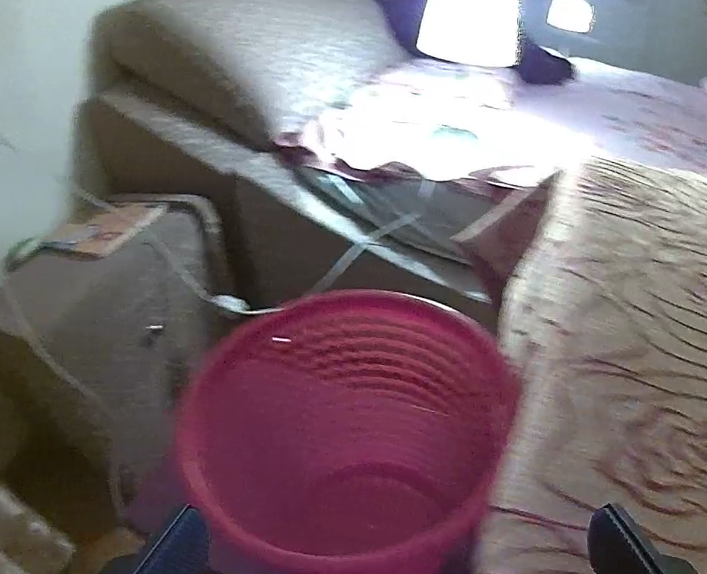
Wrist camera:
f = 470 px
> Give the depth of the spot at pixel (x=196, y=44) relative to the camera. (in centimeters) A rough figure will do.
Around 88 cm.
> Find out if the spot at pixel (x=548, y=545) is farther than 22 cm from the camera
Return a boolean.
False
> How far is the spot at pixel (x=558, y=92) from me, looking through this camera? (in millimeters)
Approximately 1311 mm.
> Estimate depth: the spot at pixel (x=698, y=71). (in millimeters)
Estimated at 2572 mm.
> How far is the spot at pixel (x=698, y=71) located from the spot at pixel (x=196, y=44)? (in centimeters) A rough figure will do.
About 346 cm apart.
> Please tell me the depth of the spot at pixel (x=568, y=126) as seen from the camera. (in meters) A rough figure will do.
Its depth is about 0.99 m.
